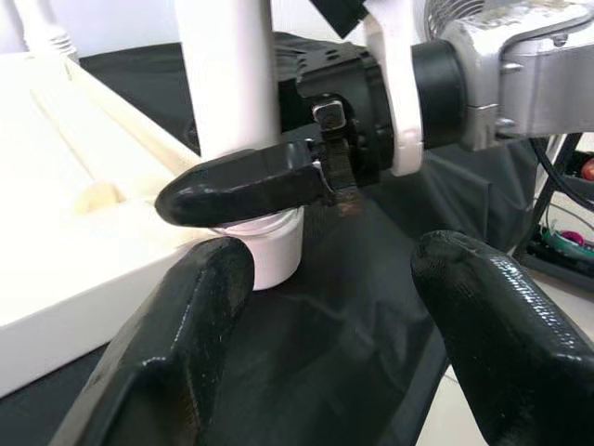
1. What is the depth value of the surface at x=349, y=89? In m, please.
0.139 meters
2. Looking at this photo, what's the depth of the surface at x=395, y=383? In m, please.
0.160 meters
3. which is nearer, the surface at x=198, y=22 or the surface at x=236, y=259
the surface at x=236, y=259
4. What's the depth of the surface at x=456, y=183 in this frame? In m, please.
0.287 meters
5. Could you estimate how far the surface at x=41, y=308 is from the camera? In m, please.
0.151 meters
